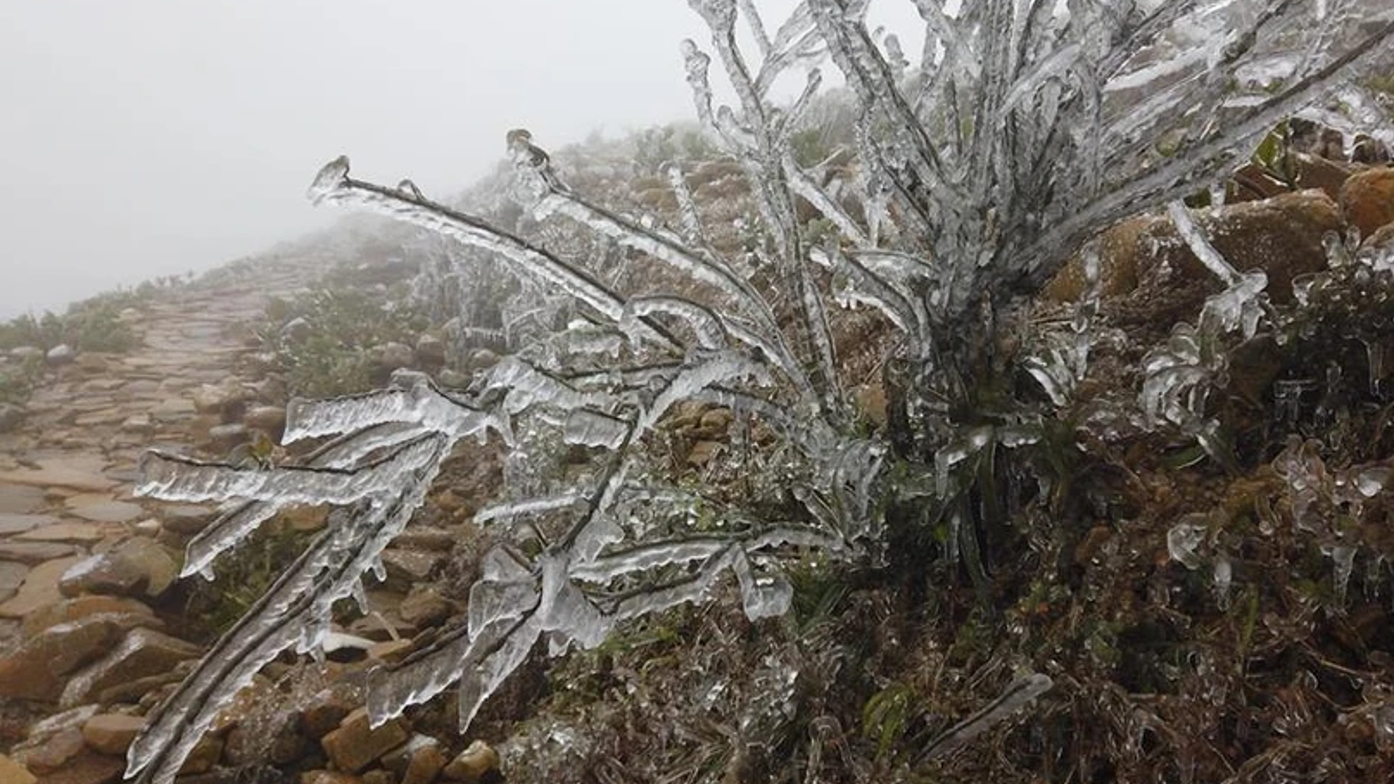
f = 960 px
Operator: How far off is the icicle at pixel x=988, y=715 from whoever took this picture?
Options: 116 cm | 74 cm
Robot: 74 cm
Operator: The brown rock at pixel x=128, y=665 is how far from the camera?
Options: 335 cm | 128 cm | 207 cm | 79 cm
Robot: 128 cm
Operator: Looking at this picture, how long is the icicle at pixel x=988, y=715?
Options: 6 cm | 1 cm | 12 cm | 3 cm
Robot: 12 cm
